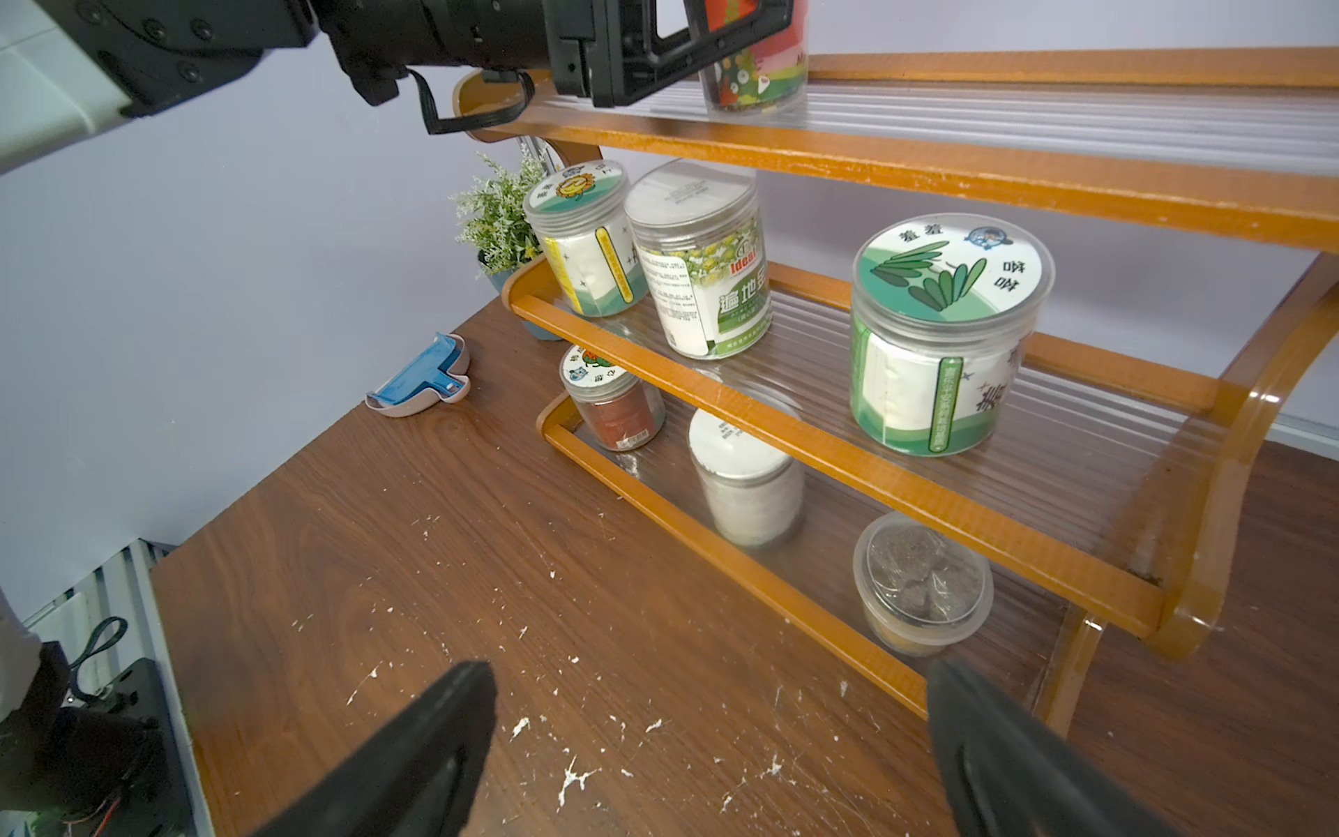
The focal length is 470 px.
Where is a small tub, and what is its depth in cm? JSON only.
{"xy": [923, 579], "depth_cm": 29.6}
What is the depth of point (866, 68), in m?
0.242
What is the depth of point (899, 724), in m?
0.315
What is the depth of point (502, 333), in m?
0.722
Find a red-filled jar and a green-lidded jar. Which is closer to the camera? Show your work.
Red-filled jar: pixel (621, 405), depth ≈ 45.0 cm
Green-lidded jar: pixel (955, 274), depth ≈ 21.1 cm
Comparison: 21.1 < 45.0
Closer to the camera: green-lidded jar
